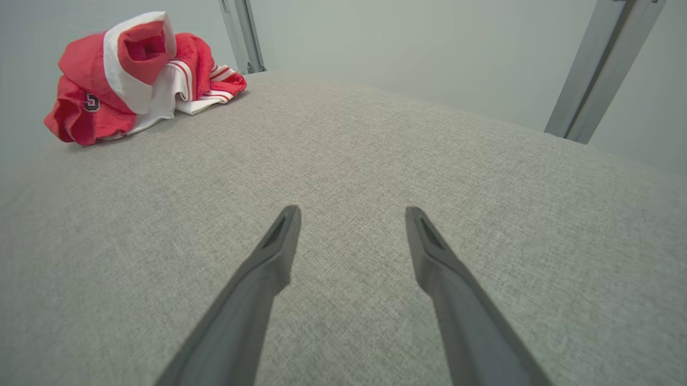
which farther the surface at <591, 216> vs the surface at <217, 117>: surface at <217, 117>
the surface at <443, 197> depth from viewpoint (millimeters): 180
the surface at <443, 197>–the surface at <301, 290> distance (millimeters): 111
